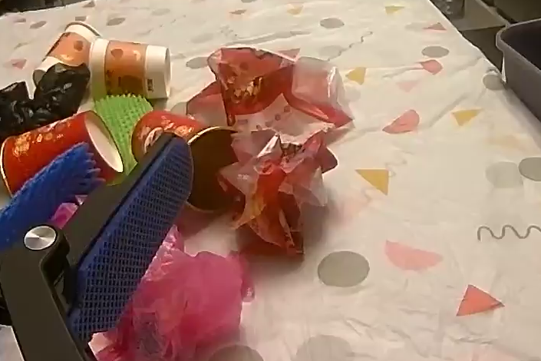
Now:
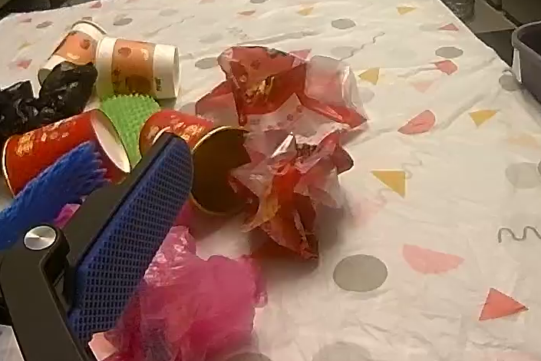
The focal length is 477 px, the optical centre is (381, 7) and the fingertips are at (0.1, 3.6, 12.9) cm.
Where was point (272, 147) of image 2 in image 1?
[258, 147]
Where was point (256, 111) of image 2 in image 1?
[245, 111]
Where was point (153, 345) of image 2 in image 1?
[145, 337]
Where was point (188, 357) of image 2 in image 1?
[178, 349]
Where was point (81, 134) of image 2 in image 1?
[75, 135]
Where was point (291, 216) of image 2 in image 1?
[276, 215]
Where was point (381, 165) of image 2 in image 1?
[365, 164]
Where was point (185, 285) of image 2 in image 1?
[175, 281]
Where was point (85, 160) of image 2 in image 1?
[79, 160]
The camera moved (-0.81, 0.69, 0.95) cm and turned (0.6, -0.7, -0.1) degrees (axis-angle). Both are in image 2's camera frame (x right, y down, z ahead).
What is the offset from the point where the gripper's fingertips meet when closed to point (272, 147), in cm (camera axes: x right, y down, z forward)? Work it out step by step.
Match in image 1: (258, 147)
Lens distortion: small
With the camera's turn undone = (258, 147) rotated by (-0.6, 0.7, 0.1) degrees = (264, 152)
Shift in x = 264 - 272 = -8 px, too small to triangulate
Estimated depth ≈ 29.0 cm
Right of the camera ≈ -7.0 cm
Down from the camera ≈ 8.9 cm
From the fingertips = (right, down, depth) - fingertips = (-7.0, 8.9, 29.0) - (0.1, 3.6, 12.9) = (-7.1, 5.3, 16.1) cm
Between the fingers? no
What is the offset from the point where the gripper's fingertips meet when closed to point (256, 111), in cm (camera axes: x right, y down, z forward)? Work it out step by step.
Match in image 1: (245, 111)
Lens distortion: small
With the camera's turn undone = (245, 111) rotated by (-0.6, 0.7, 0.1) degrees = (251, 116)
Shift in x = 251 - 256 = -5 px, too small to triangulate
Estimated depth ≈ 37.3 cm
Right of the camera ≈ -10.2 cm
Down from the camera ≈ 8.5 cm
From the fingertips = (right, down, depth) - fingertips = (-10.2, 8.5, 37.3) - (0.1, 3.6, 12.9) = (-10.3, 4.9, 24.4) cm
Between the fingers? no
